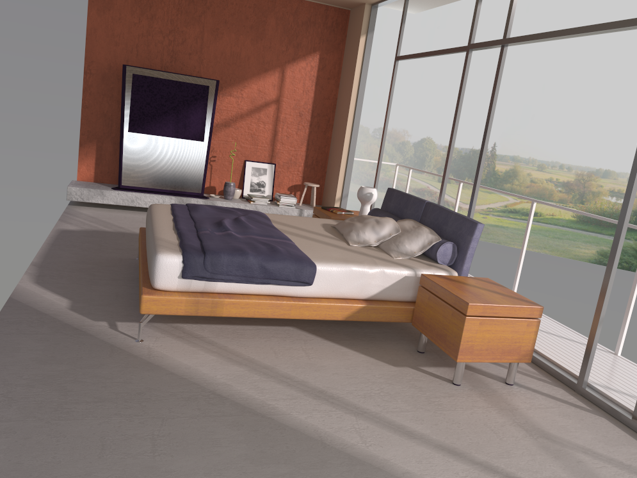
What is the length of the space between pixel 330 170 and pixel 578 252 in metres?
17.5

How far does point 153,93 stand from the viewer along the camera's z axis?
7.29 meters

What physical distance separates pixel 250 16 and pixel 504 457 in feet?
22.1

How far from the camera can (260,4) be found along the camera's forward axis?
308 inches

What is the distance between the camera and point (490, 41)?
5024mm

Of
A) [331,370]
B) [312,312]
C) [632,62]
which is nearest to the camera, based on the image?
[331,370]

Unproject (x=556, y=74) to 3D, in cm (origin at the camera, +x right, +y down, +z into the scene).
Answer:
(929, -643, 2211)

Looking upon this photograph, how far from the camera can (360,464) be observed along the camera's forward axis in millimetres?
2614

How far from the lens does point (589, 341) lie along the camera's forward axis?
3.71 m

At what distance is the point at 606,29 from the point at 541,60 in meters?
20.5

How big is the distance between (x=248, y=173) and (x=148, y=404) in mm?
5702

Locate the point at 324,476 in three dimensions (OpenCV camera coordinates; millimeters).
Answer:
(28, 1037, 2485)

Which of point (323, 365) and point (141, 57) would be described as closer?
point (323, 365)

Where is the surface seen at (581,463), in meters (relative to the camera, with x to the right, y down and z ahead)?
(1.35, 1.15, 2.91)

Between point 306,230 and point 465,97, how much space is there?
2040 cm

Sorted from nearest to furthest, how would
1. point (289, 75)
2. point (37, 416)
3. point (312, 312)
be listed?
point (37, 416)
point (312, 312)
point (289, 75)

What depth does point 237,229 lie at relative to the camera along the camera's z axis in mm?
4412

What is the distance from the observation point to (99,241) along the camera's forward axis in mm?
5777

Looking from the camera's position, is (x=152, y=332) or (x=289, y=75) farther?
(x=289, y=75)

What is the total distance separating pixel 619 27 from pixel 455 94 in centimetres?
2084

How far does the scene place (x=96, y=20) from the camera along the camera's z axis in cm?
727

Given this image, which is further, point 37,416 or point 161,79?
point 161,79

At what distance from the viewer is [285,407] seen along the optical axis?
119 inches
